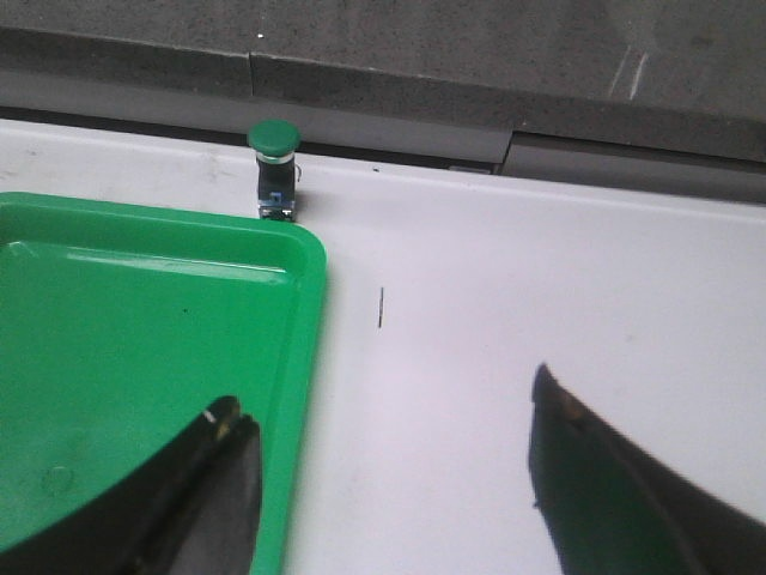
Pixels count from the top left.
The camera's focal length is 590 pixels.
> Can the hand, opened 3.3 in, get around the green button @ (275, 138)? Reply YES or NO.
YES
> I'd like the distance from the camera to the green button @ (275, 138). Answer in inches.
Roughly 17.2 in from the viewpoint.
